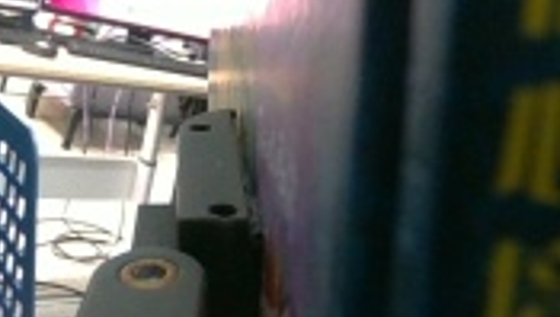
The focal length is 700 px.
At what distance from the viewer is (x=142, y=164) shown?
2.235m

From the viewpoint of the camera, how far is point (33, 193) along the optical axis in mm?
365

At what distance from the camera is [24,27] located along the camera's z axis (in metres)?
1.905

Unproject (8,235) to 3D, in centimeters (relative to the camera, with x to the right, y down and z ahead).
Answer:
(-15.9, 4.5, 39.3)

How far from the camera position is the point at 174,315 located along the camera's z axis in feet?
0.244

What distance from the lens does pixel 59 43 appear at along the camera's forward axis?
182.7 centimetres

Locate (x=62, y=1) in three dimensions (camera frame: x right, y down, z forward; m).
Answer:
(-0.644, -0.464, 2.020)

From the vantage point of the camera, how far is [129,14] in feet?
6.842

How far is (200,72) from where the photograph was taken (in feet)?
6.623

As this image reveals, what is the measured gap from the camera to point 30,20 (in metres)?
1.980

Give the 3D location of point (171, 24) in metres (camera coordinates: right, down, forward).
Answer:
(-0.337, -0.412, 2.127)

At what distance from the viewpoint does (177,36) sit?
213.6 cm
